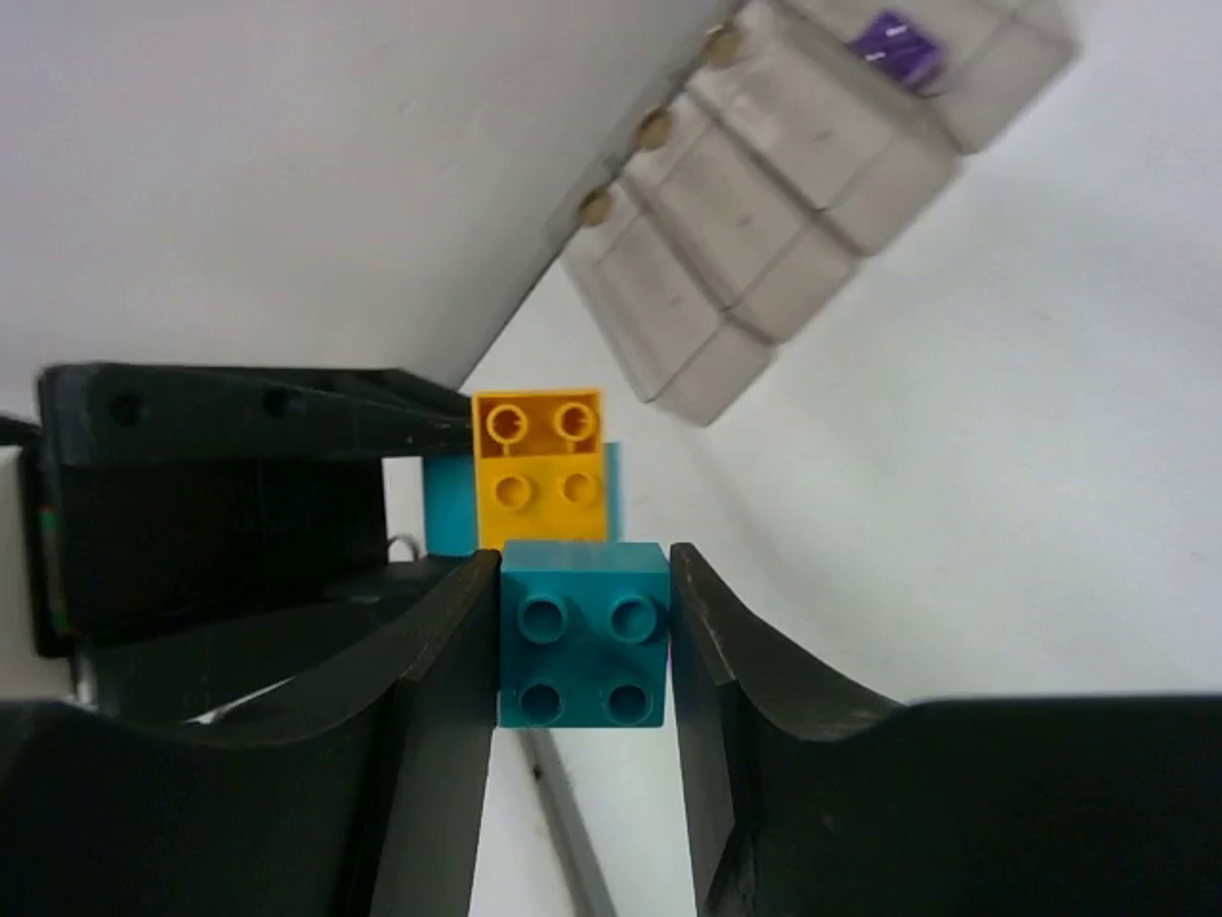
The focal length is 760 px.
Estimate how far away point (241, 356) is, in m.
0.746
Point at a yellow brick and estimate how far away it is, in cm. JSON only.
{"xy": [541, 476], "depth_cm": 18.4}
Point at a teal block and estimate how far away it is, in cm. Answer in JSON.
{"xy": [583, 602], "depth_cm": 13.2}
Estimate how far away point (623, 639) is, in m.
0.130
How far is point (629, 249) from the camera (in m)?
0.644
